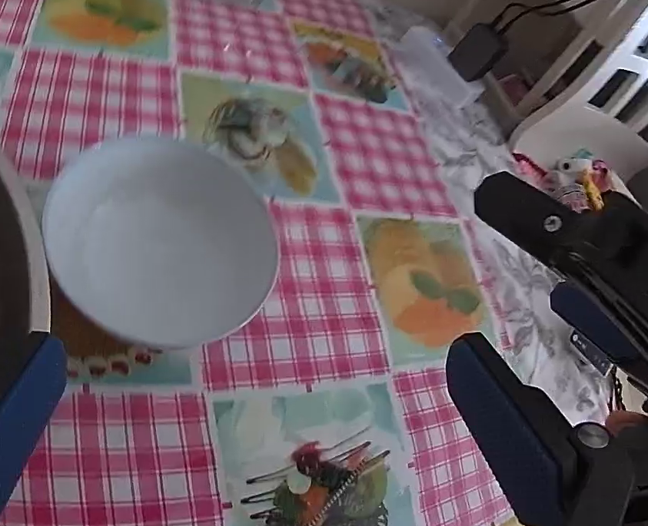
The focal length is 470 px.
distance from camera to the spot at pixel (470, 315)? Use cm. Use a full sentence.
Relative to the camera, the spot at pixel (470, 315) sits at a depth of 36.4 cm.
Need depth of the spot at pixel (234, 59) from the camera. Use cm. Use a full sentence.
Along the camera's viewing axis, the spot at pixel (234, 59) is 37.0 cm out.
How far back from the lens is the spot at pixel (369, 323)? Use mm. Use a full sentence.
Relative to the camera, the spot at pixel (369, 323) sits at a depth of 311 mm.
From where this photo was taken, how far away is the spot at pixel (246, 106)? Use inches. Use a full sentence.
Looking through the camera, the spot at pixel (246, 106) is about 13.8 in away.
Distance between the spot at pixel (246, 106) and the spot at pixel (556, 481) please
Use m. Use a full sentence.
In the real scene, the spot at pixel (246, 106) and the spot at pixel (556, 481) are separated by 0.340 m, point to point.
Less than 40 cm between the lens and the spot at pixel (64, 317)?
Yes.
